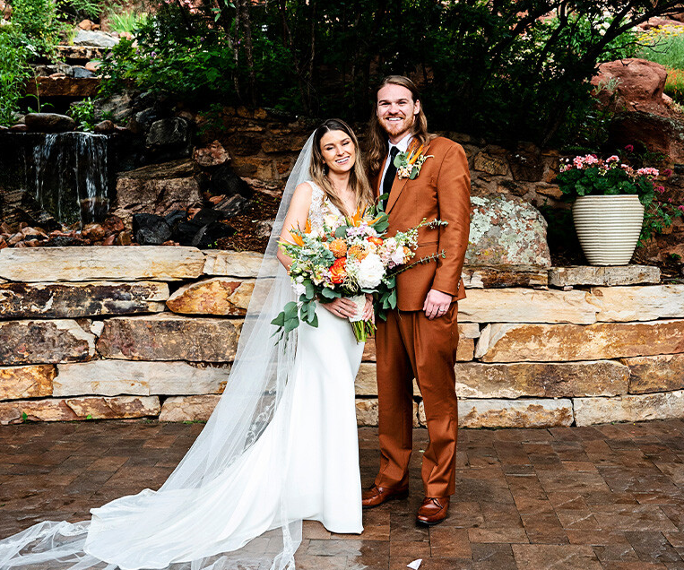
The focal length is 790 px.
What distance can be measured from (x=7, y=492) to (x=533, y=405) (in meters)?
3.37

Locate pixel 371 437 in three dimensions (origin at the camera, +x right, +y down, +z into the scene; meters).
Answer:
(0.19, 0.99, 5.19)

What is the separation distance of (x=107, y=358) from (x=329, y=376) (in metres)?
2.25

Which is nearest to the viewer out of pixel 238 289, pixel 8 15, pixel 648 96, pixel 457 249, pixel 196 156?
pixel 457 249

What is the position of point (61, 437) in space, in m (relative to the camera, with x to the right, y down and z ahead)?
(-1.85, 1.01, 5.17)

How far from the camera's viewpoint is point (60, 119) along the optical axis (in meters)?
7.25

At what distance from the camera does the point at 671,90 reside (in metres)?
9.19

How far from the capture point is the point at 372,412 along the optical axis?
17.9ft

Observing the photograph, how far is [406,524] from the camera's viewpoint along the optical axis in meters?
3.88

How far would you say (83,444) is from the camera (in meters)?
5.04

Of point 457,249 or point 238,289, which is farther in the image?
point 238,289

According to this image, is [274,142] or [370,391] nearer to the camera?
[370,391]

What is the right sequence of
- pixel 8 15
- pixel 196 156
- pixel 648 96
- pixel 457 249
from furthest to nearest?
pixel 8 15 > pixel 648 96 > pixel 196 156 > pixel 457 249

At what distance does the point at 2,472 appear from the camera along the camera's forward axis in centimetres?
451

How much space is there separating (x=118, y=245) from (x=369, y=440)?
7.87 ft

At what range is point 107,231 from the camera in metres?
6.10

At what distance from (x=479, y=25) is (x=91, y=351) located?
4.11 m

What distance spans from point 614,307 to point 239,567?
331 cm

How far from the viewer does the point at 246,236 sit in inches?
240

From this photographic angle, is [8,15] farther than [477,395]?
Yes

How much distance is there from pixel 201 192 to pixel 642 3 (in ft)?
13.2

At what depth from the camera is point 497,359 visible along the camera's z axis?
5.43m

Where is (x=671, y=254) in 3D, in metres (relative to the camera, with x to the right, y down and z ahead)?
(2.69, -0.26, 6.53)
